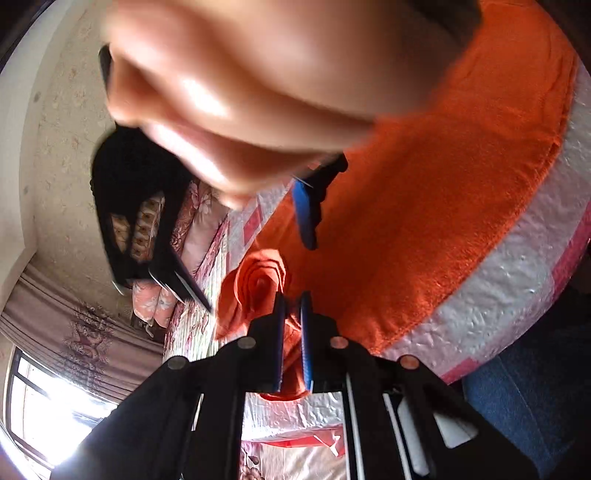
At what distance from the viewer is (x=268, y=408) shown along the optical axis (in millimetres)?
191

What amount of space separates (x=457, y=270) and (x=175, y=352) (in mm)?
1558

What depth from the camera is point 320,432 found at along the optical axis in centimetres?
15.9

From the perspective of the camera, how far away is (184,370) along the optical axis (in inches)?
2.50

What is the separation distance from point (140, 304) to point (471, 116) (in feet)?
7.012

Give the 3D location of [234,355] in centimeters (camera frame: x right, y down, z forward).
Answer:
(-2.2, 4.1, 7.3)

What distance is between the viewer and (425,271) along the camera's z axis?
12.5 cm

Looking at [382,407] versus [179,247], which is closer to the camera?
[382,407]

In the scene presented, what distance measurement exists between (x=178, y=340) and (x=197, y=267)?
0.495 meters

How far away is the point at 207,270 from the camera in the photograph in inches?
43.21

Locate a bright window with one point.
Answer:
(48, 414)

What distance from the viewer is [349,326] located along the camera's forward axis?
0.156m

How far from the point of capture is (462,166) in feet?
0.394

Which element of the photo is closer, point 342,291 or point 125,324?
point 342,291

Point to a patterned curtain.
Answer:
(74,347)

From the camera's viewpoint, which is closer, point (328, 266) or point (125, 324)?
point (328, 266)

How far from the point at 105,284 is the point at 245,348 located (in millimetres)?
3103

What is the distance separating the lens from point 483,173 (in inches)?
4.16

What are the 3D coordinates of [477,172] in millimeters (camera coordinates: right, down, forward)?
(120, -47, 109)
